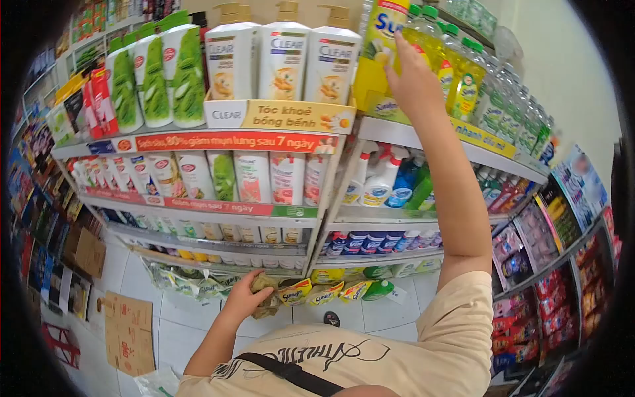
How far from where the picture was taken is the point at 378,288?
4.045 feet

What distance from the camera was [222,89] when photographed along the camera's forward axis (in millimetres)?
297

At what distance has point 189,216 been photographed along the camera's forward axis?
68.1 centimetres

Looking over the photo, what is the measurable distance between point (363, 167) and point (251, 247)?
56.6 centimetres

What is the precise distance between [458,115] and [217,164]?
0.625m

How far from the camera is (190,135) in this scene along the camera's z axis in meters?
0.350

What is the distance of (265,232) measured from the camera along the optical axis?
782mm

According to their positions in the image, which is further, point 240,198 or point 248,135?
point 240,198

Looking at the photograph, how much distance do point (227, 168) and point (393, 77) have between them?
0.422 m

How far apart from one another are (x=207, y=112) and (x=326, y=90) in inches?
8.85

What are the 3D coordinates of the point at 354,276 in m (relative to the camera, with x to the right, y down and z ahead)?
(0.256, 0.631, 1.347)

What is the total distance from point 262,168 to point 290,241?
422 mm

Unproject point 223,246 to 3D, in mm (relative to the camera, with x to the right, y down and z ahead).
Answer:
(-413, 251, 790)

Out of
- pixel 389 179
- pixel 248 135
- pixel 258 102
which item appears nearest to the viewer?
pixel 258 102

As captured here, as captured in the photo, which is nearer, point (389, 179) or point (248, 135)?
point (248, 135)

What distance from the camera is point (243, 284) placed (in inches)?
14.63

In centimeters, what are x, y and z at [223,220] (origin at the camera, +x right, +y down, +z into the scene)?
(-33.9, 11.1, 66.0)

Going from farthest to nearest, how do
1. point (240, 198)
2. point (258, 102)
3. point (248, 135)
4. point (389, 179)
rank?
point (389, 179), point (240, 198), point (248, 135), point (258, 102)

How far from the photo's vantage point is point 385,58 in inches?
11.63

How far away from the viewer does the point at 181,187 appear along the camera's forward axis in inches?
21.04

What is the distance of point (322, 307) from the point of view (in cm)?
128.2

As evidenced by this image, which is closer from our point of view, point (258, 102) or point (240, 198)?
point (258, 102)

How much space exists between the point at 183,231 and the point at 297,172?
609mm
